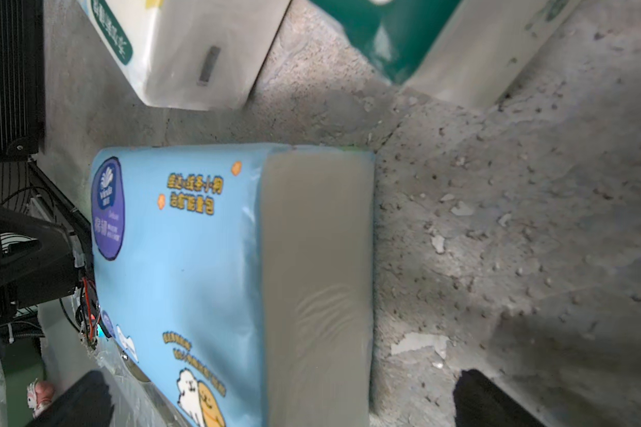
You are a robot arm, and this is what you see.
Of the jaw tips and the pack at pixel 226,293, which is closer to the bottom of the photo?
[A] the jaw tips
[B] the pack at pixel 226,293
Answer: A
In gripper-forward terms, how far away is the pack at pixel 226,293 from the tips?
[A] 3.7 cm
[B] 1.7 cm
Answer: B
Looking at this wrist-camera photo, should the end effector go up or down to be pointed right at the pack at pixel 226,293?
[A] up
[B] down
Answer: A
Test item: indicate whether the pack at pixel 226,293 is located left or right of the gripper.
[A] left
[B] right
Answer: A
